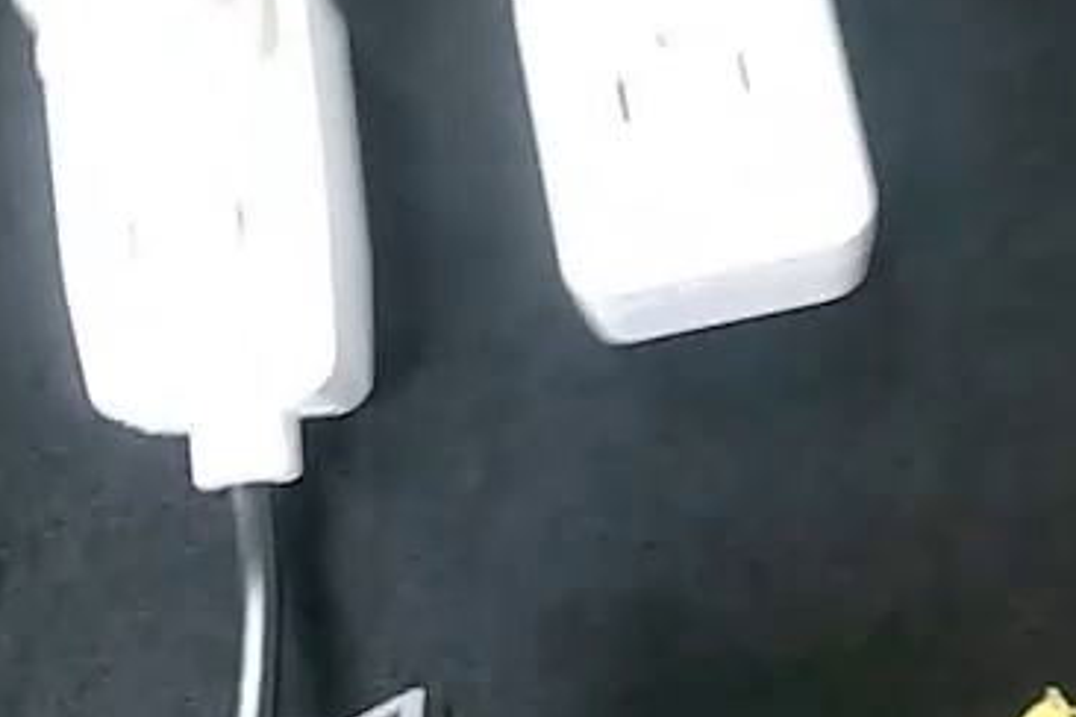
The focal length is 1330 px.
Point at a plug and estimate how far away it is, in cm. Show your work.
Location: (709, 195)
Edges: (530, 104), (838, 43)
Size in the image = sqrt((838 - 530)^2 + (104 - 43)^2) = 314 px
Physical size ≈ 3.0 cm
Depth = focal length * physical size / size in the image = 1330 * 3.0 / 314 = 12.7 cm
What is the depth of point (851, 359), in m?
0.146
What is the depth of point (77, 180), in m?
0.139
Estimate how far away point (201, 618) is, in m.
0.155
